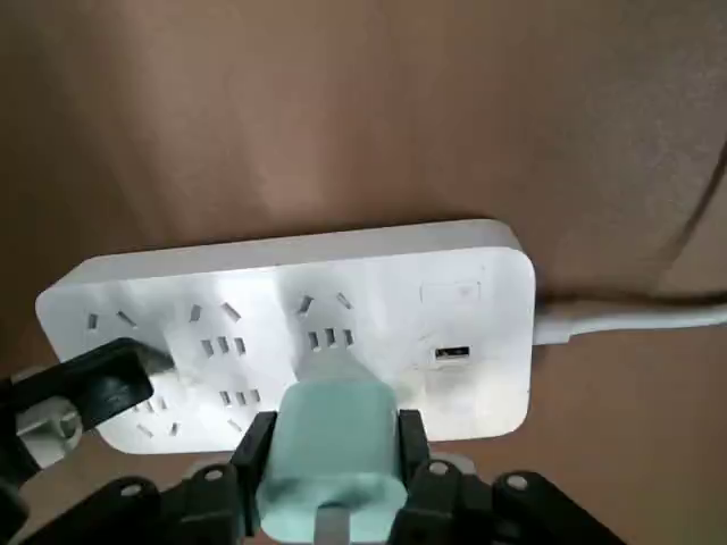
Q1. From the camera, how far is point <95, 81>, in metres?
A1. 0.150 metres.

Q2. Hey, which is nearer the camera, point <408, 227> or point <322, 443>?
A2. Point <322, 443>.

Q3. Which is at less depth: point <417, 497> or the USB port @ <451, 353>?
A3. Point <417, 497>.

